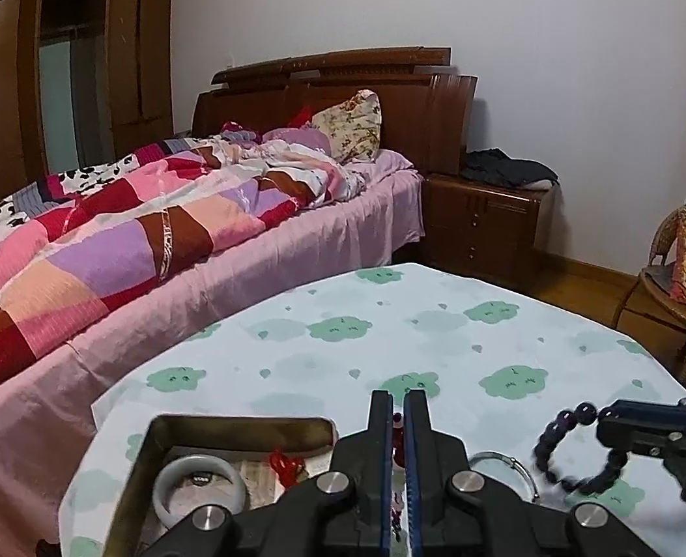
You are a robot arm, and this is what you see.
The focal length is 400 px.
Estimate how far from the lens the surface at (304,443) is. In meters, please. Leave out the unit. 0.296
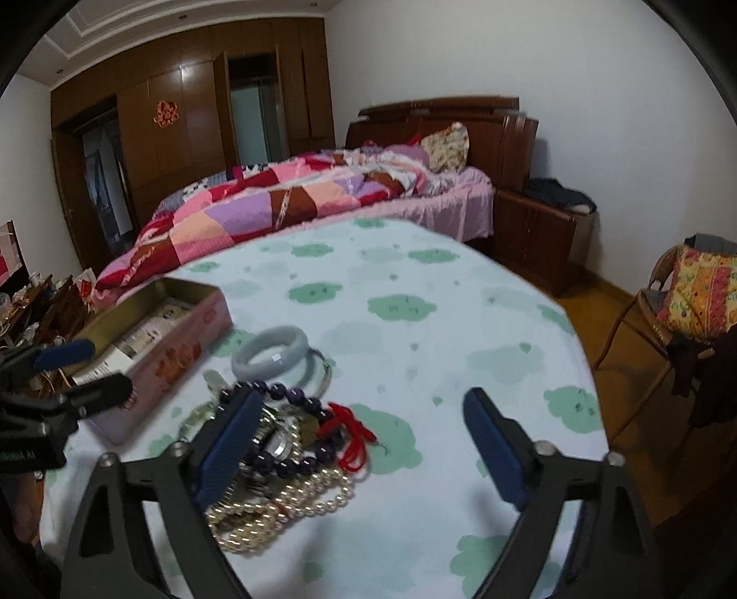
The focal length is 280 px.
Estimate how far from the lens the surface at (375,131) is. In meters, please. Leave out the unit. 2.229
